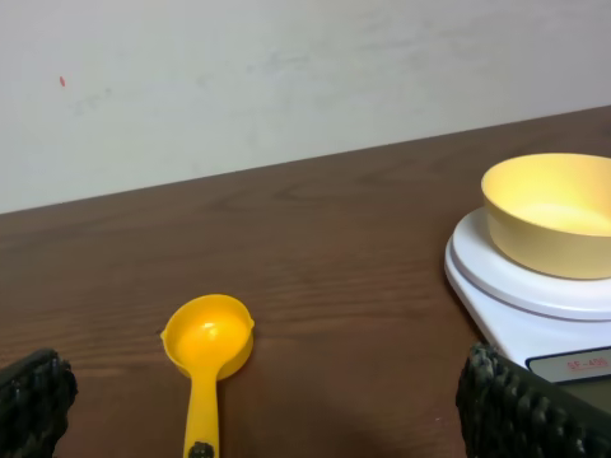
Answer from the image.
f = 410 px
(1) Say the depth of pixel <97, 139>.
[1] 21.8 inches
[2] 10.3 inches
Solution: [1] 21.8 inches
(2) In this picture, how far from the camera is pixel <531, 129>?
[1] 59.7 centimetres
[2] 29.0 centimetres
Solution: [1] 59.7 centimetres
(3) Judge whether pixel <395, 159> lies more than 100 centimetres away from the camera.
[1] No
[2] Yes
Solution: [1] No
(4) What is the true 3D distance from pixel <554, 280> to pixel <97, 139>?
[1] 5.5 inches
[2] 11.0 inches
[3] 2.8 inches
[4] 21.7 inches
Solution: [4] 21.7 inches
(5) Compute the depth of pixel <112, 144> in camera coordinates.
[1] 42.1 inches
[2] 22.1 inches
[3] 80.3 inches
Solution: [2] 22.1 inches
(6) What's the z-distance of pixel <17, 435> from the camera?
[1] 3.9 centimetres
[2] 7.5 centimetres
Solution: [2] 7.5 centimetres
